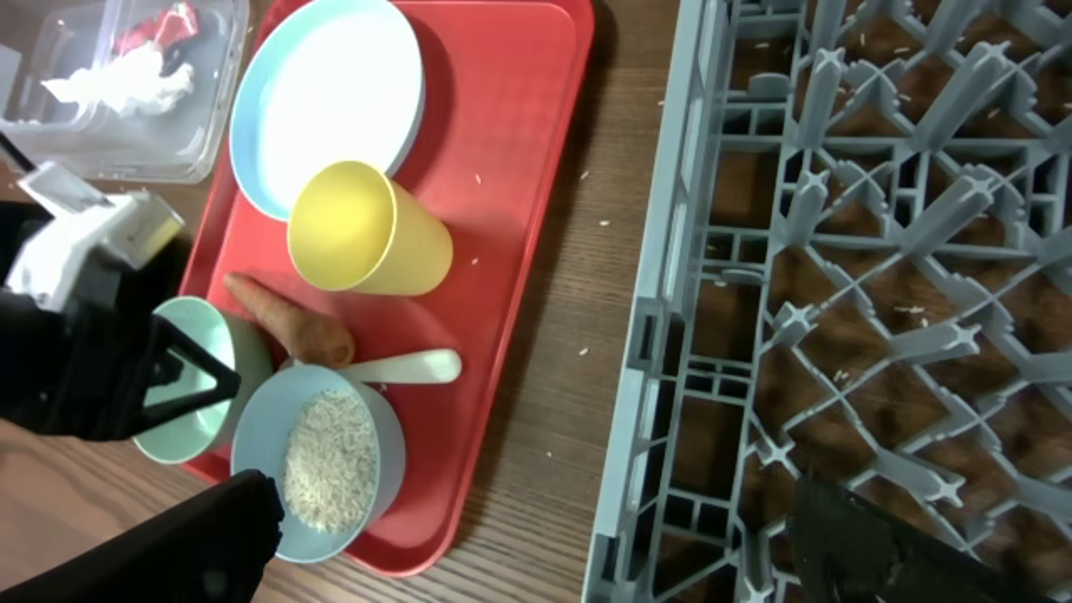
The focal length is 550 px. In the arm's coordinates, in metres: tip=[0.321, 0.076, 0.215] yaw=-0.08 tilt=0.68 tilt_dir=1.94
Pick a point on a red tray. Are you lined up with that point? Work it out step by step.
Red tray: at (505, 49)
Going straight down, the gripper lands at: (647, 439)
Gap right in the picture ≈ -0.101 m
Gap up in the picture ≈ 0.256 m
Picture right, in the arm's axes = (cos(yaw), sin(yaw)) = (cos(-0.08), sin(-0.08)) = (0.997, -0.080)
Picture up, in the arm's axes = (-sin(yaw), cos(yaw)) = (0.080, 0.997)
Move = gap right * picture right + gap up * picture up = -0.101 * (0.997, -0.080) + 0.256 * (0.080, 0.997) = (-0.080, 0.263) m
Goal = tip + move = (0.321, 0.076) + (-0.080, 0.263) = (0.241, 0.339) m
Distance to move = sqrt((-0.080)^2 + 0.263^2) = 0.275 m
Lined up (within 0.02 m)? 0.275 >= 0.02, so no
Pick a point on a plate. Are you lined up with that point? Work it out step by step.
Plate: at (329, 101)
Going straight down, the gripper lands at: (647, 439)
Gap right in the picture ≈ -0.252 m
Gap up in the picture ≈ 0.247 m
Picture right, in the arm's axes = (cos(yaw), sin(yaw)) = (cos(-0.08), sin(-0.08)) = (0.997, -0.080)
Picture up, in the arm's axes = (-sin(yaw), cos(yaw)) = (0.080, 0.997)
Move = gap right * picture right + gap up * picture up = -0.252 * (0.997, -0.080) + 0.247 * (0.080, 0.997) = (-0.231, 0.266) m
Goal = tip + move = (0.321, 0.076) + (-0.231, 0.266) = (0.090, 0.342) m
Distance to move = sqrt((-0.231)^2 + 0.266^2) = 0.352 m
Lined up (within 0.02 m)? 0.352 >= 0.02, so no
